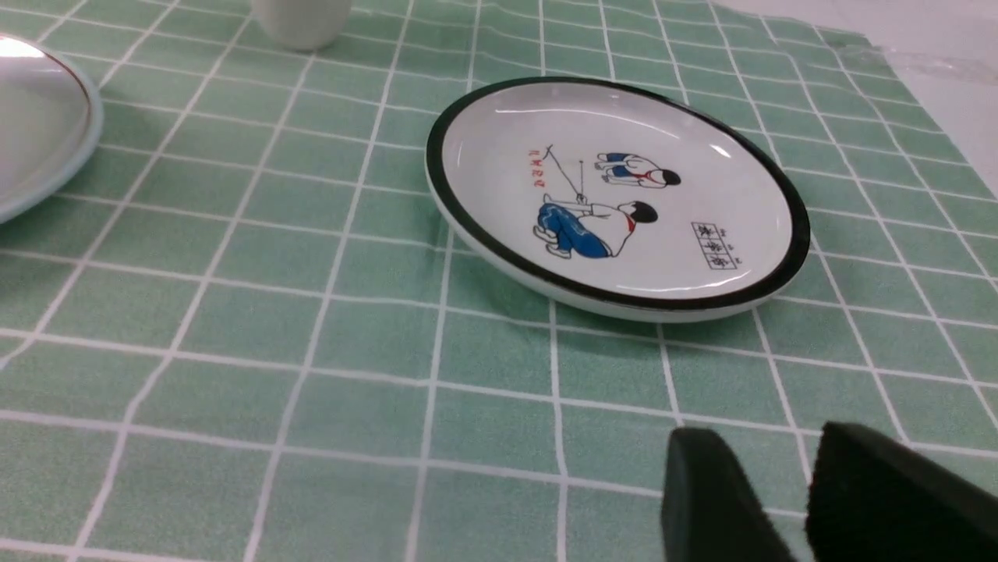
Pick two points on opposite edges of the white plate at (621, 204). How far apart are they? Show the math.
Actual span ≈ 18.8 cm
Edges: (429, 138), (802, 263)
Span in the image = sqrt((802 - 429)^2 + (263 - 138)^2) = 393 px
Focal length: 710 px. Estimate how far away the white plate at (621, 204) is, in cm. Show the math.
Distance = focal length * actual span / span in the image = 710 * 18.8 / 393 = 34.0 cm
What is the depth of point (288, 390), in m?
0.26
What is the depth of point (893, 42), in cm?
62.5
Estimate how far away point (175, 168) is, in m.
0.34
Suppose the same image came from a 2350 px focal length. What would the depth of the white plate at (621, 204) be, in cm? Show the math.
Distance = focal length * actual span / span in the image = 2350 * 18.8 / 393 = 112.4 cm
